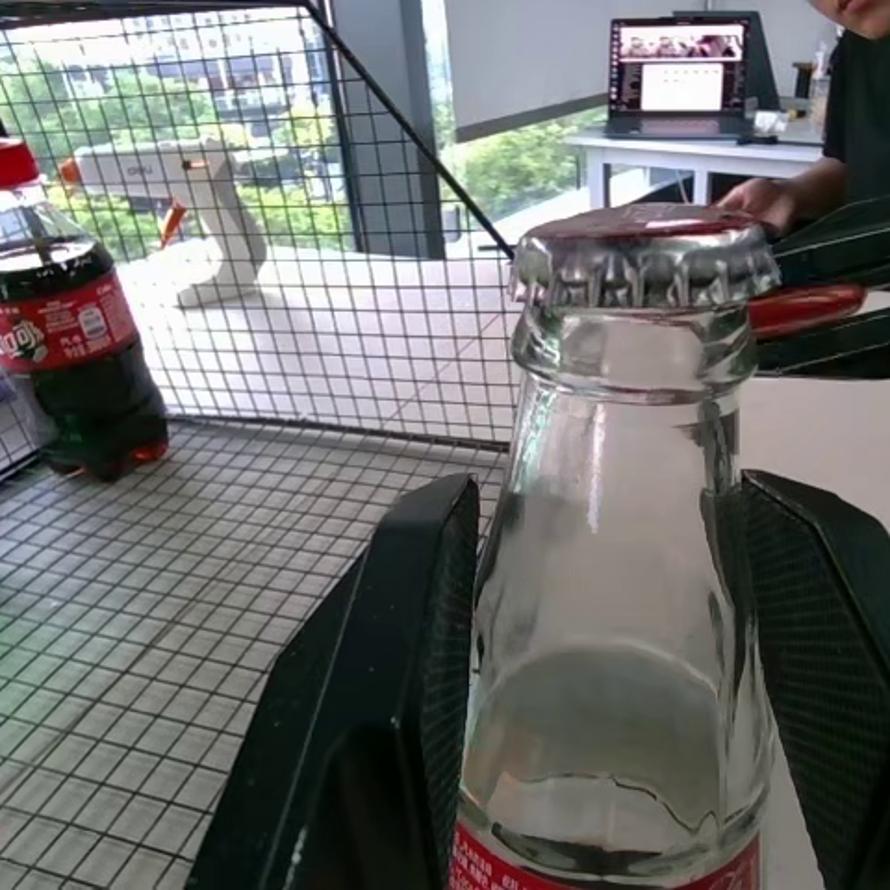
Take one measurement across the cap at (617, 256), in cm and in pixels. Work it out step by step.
Actual size: about 3.1 cm
Opposite edges: (516, 256), (772, 256)
Apparent size = 772 - 516 = 256 px
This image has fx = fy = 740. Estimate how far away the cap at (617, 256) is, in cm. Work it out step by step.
Distance = focal length * actual size / apparent size = 740 * 3.1 / 256 = 9.0 cm
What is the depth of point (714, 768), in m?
0.099
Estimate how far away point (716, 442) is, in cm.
9.3
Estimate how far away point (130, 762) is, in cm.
21.8
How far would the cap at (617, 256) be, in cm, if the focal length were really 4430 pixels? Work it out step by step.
Distance = focal length * actual size / apparent size = 4430 * 3.1 / 256 = 53.6 cm
